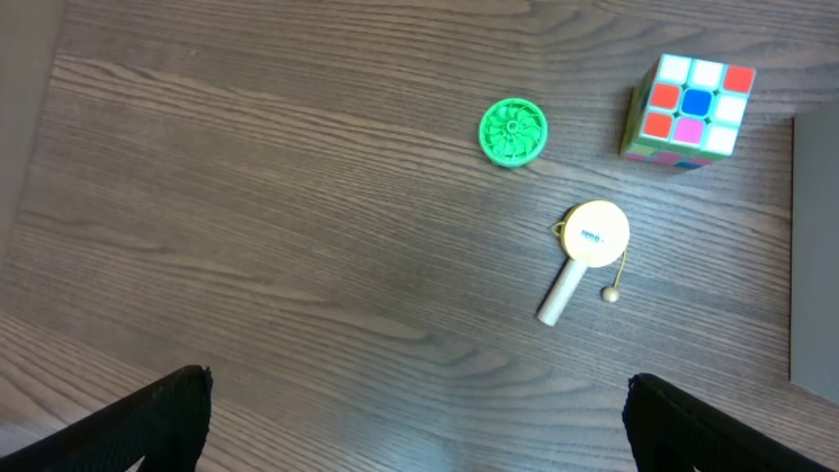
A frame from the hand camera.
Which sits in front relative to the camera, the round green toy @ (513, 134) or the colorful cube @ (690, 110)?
The colorful cube
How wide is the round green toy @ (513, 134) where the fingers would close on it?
5.2cm
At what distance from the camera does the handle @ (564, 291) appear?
32.0cm
